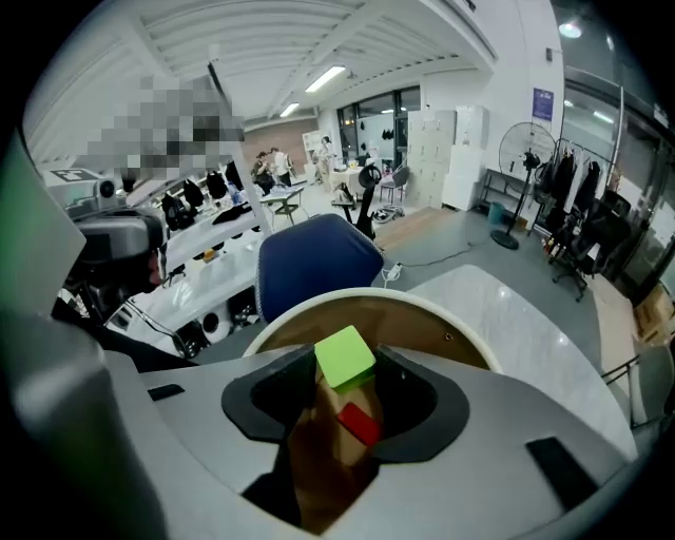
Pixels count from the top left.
Question: container visible? Yes or no?
Answer: yes

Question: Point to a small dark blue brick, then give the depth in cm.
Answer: I can't find the small dark blue brick in this picture.

